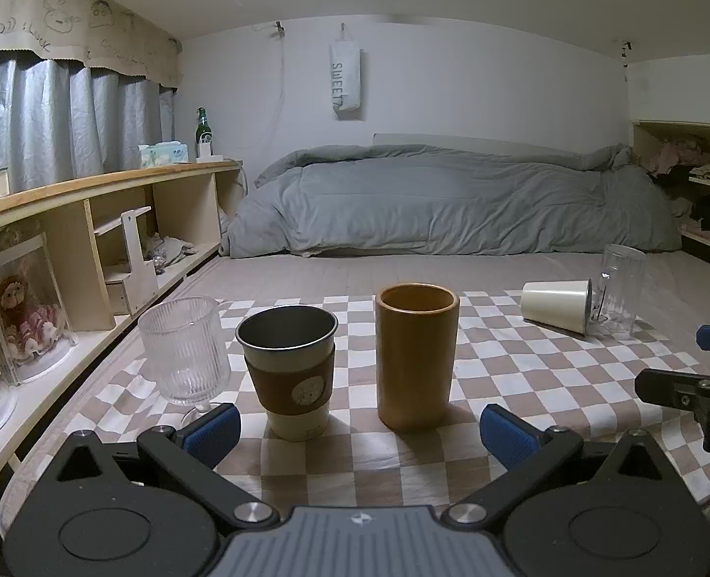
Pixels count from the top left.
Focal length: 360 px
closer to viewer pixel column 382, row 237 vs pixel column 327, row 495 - pixel column 327, row 495
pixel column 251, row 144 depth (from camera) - 143.6 cm
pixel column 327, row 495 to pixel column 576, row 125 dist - 186.7 cm
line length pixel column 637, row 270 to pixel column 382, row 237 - 81.7 cm
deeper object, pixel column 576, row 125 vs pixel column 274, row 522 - pixel column 576, row 125
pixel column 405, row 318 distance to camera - 27.7 cm
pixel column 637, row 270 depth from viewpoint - 41.0 cm
